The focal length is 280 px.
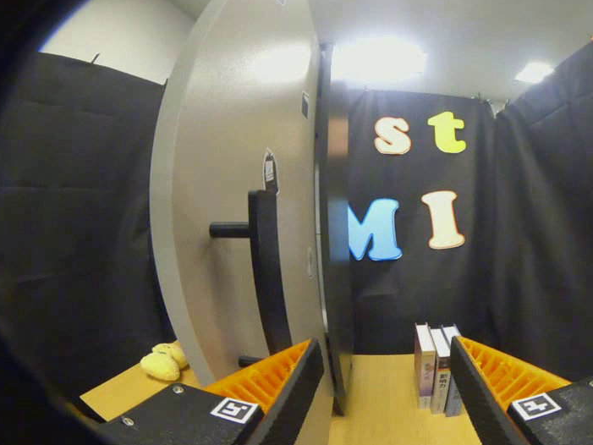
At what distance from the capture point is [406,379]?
627 mm

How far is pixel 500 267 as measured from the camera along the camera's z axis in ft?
2.985

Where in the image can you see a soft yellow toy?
(165,361)

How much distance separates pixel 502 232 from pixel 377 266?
0.583 meters

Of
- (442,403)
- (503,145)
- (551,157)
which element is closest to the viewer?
(442,403)

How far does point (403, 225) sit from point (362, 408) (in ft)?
2.893

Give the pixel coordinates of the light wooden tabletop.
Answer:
(383, 434)

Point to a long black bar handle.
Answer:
(266, 273)

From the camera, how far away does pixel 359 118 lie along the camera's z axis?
1.307 m

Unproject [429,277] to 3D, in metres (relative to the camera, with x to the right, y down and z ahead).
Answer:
(0.554, 0.273, 1.062)

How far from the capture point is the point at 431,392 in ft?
1.508

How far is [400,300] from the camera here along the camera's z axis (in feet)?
3.556

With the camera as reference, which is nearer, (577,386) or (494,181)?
(577,386)

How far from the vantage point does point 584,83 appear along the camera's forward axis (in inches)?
15.93

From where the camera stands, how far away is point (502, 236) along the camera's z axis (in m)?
0.934

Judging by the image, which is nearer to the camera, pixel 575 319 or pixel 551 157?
pixel 575 319

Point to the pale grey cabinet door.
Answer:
(227, 189)

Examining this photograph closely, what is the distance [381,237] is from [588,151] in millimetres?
925

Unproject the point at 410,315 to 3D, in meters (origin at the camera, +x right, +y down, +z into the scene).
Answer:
(0.465, 0.464, 1.054)

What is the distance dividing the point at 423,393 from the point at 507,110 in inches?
55.55

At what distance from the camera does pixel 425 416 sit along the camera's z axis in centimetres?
44.2
